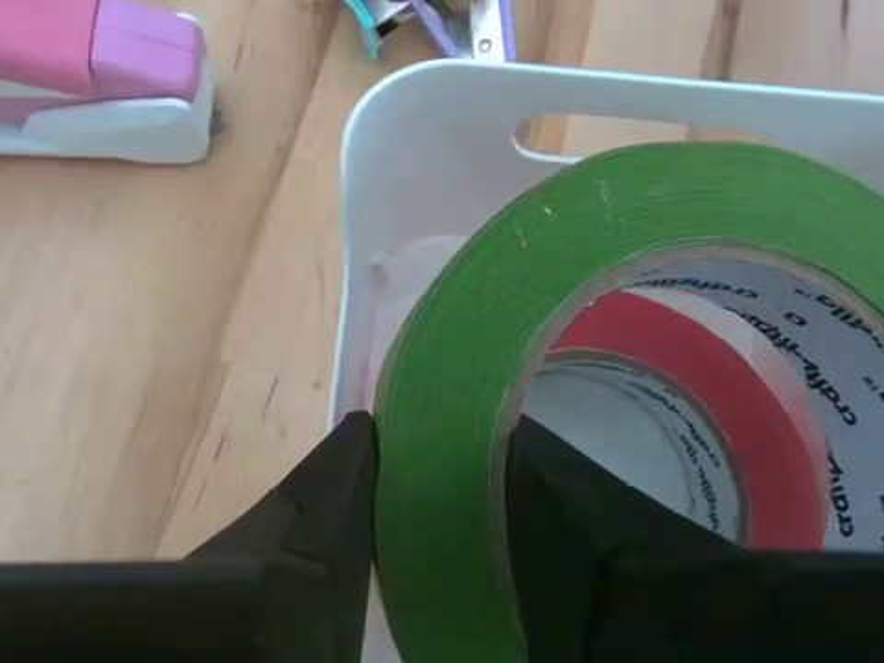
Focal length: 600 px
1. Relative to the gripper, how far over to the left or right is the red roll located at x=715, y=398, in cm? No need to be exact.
right by 7 cm
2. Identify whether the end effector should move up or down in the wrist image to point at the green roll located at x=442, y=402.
up
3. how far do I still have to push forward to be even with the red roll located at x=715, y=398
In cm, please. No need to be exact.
about 3 cm
